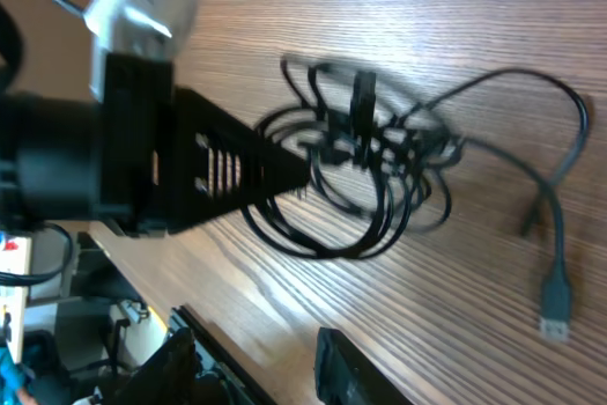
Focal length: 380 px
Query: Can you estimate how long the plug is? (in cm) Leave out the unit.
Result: 4.7
